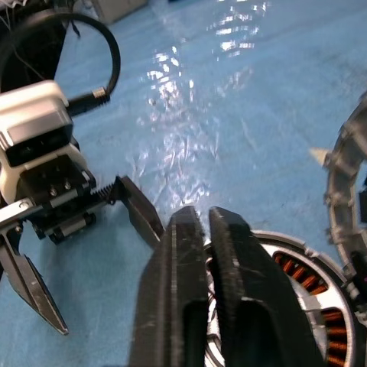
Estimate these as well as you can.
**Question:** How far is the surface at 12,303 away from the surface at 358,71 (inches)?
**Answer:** 14.7 in

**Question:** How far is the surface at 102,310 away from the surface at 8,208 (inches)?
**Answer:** 3.6 in

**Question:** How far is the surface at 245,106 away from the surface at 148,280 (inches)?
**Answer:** 10.8 in

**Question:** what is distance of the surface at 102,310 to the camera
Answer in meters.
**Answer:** 0.189 m

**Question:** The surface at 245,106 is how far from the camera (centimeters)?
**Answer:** 31.3 cm

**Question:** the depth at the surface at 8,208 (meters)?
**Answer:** 0.190 m

